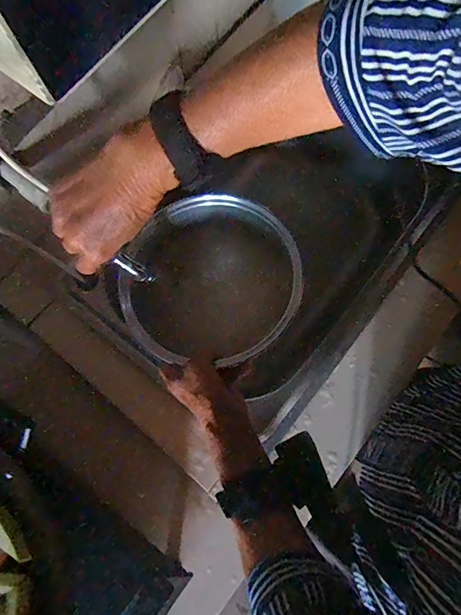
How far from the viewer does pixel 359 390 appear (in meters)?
0.51

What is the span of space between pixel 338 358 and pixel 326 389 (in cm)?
4.4

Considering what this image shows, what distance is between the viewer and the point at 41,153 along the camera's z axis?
1.530 feet

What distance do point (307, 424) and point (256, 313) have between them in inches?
6.15

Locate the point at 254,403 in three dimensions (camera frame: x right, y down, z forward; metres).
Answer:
(0.031, 0.122, 0.505)

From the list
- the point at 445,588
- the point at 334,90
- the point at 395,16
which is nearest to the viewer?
the point at 395,16

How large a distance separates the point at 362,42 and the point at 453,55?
0.137 feet

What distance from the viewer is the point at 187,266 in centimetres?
50.5

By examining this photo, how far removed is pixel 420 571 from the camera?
288 mm

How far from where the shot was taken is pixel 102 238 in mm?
318

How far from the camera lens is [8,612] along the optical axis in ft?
1.18

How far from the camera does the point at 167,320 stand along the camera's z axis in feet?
1.62

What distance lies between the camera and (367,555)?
30.8 cm

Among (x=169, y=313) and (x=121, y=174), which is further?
(x=169, y=313)

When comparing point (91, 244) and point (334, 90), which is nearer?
point (334, 90)

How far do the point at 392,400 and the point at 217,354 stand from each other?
0.755ft

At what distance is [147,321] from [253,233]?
17.0 centimetres

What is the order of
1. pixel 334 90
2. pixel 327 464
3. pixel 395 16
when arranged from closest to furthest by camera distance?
pixel 395 16
pixel 334 90
pixel 327 464

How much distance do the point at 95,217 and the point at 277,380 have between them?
31.3 cm

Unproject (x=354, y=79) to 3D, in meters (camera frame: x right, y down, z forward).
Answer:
(0.064, -0.117, 0.205)

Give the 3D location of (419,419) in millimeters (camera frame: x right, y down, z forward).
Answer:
(196, 116, 413)

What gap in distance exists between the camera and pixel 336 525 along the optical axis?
12.94 inches
